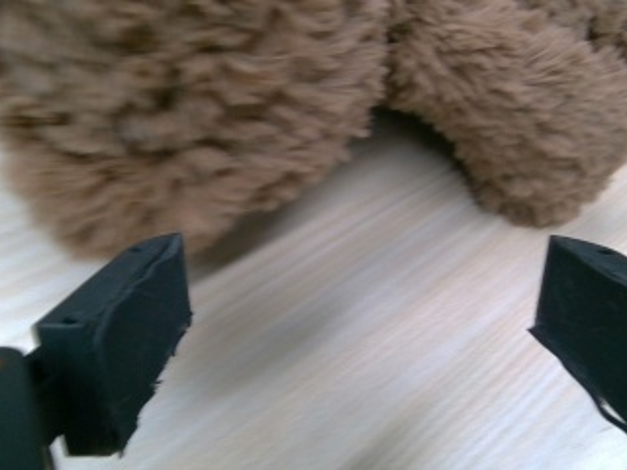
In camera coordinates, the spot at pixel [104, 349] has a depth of 6.4 centimetres.
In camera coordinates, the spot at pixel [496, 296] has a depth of 15.6 centimetres.
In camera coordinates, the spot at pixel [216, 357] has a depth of 14.0 centimetres.
